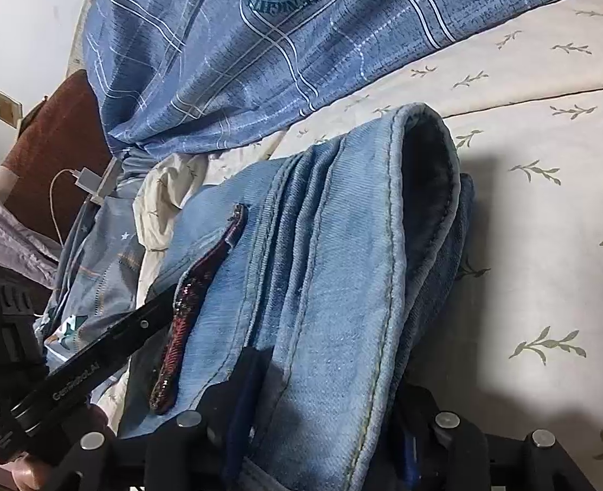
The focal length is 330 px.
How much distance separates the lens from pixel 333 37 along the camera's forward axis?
27.0cm

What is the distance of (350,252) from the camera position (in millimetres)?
104

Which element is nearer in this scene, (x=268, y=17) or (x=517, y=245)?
(x=517, y=245)

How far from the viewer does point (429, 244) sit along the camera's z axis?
0.103 metres

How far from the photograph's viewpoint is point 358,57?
0.273 m

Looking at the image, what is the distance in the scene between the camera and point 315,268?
11.5 cm

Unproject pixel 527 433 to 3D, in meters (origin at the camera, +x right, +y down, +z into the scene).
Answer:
(0.074, 0.060, 0.078)

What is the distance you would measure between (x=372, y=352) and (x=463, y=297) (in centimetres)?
6.2

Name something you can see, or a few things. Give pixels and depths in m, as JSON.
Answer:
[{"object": "dark red patterned strip", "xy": [193, 297], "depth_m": 0.165}, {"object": "jeans", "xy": [334, 238], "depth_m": 0.113}]

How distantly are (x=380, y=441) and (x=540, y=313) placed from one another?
0.072 m

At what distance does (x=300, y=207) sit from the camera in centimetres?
13.3

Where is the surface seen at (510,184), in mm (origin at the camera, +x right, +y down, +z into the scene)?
(95, -29, 130)

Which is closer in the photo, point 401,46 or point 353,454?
point 353,454

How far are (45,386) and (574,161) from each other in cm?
27.6

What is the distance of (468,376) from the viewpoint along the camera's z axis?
0.105 metres

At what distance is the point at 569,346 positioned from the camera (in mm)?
81

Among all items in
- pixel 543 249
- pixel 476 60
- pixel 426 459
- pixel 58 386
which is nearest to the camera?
pixel 426 459

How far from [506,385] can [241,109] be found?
406 millimetres
